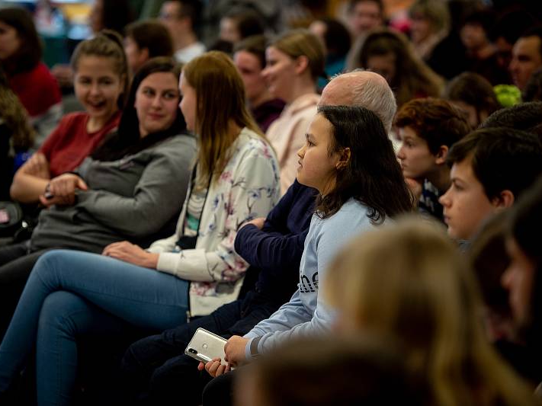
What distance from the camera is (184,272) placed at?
5.48 metres

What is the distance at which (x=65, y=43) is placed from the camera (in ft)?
51.2

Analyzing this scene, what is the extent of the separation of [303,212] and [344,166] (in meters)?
0.58

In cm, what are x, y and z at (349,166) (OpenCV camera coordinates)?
(20, -9, 424)

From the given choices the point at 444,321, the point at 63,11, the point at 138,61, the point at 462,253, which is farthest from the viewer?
the point at 63,11

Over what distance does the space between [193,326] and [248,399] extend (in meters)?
3.08

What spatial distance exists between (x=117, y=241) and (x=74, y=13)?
1255 centimetres

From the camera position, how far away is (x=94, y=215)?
20.4 feet

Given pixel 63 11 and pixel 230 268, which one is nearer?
pixel 230 268

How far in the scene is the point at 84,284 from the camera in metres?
5.51

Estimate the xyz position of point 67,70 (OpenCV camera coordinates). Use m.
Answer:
(-1.43, -0.93, 11.51)

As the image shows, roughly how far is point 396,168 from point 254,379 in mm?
2271

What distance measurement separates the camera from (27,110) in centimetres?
950

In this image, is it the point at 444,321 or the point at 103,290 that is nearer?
the point at 444,321

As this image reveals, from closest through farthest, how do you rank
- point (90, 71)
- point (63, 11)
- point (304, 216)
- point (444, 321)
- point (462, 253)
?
1. point (444, 321)
2. point (462, 253)
3. point (304, 216)
4. point (90, 71)
5. point (63, 11)

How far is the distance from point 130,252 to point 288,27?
881 centimetres

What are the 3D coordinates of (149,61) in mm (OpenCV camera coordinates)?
(-495, -575, 6636)

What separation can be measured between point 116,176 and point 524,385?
4.17m

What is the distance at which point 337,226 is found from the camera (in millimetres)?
4074

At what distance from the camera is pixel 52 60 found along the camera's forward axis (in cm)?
1566

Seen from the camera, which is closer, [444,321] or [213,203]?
[444,321]

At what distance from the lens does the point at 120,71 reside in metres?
7.35

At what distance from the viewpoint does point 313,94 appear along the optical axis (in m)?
7.33
